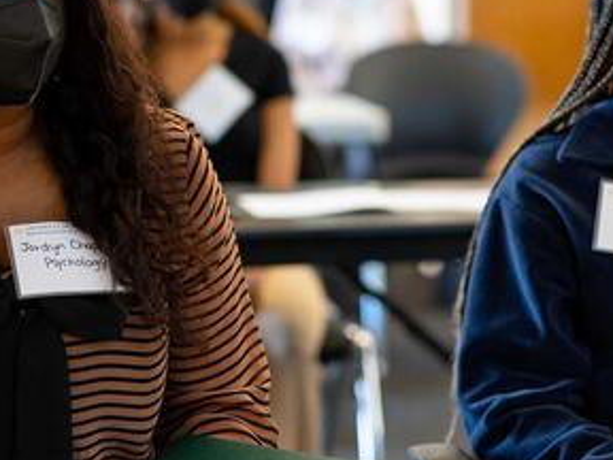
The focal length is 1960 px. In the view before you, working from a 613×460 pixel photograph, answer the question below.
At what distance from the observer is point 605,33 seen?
254 centimetres

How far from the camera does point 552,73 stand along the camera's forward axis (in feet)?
37.9

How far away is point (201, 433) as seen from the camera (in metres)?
2.16

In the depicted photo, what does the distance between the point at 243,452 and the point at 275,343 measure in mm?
1601

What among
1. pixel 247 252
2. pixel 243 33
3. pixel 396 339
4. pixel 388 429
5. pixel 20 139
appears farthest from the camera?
pixel 396 339

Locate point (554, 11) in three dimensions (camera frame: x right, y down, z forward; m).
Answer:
(1.45, -1.28, 11.44)

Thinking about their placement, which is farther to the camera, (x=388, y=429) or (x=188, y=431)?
(x=388, y=429)

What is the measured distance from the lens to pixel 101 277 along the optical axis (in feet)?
6.77

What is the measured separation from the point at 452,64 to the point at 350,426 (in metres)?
1.19

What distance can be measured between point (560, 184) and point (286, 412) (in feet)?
4.47

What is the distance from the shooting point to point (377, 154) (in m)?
5.66

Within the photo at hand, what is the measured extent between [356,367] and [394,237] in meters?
0.82

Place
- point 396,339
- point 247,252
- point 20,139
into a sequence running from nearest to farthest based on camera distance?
point 20,139, point 247,252, point 396,339

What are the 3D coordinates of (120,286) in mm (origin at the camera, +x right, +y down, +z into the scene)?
(-196, 60, 2071)

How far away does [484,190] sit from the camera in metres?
3.79

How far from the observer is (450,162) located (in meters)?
5.77

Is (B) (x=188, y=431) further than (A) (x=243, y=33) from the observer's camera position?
No

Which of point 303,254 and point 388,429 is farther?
point 388,429

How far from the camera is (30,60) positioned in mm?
2031

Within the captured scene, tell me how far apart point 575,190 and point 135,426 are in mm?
653

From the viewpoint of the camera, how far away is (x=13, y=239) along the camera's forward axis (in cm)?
205

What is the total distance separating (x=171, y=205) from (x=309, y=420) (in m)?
1.63

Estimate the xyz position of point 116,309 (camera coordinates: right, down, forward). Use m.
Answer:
(-0.20, 0.08, 2.06)
